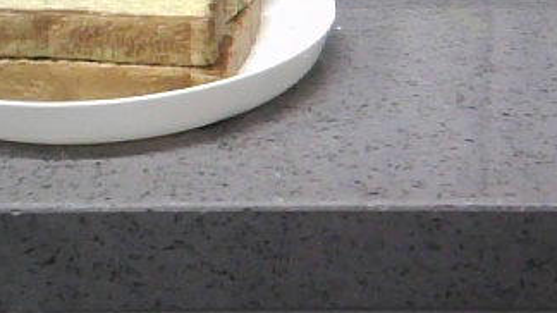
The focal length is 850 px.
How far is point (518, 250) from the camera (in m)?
0.26
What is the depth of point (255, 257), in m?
0.27
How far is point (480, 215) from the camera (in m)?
0.26
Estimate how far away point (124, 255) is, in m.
0.26
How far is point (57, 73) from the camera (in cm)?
30.2
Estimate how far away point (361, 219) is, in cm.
26.0
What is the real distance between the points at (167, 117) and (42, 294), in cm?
6.9
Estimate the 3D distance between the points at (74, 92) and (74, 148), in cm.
2.6
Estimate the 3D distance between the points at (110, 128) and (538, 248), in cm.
14.3
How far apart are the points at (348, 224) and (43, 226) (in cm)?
9.4
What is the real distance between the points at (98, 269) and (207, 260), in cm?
3.4
